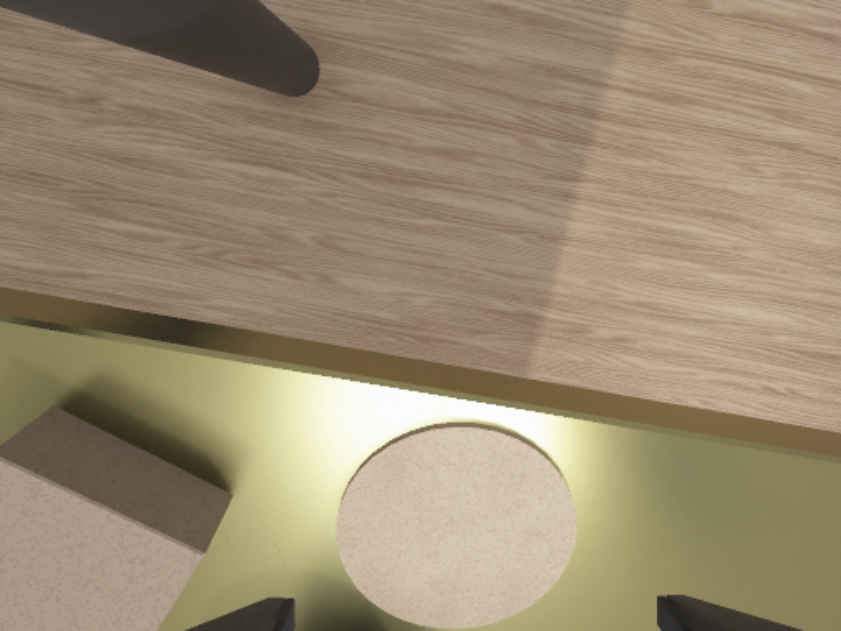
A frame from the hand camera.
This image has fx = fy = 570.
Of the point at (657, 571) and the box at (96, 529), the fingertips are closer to the box at (96, 529).
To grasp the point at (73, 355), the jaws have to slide left.
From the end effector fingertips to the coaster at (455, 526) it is 119 mm.
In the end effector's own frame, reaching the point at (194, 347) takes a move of 94 mm left, 39 mm up and 100 mm forward.
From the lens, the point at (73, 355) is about 206 mm away.
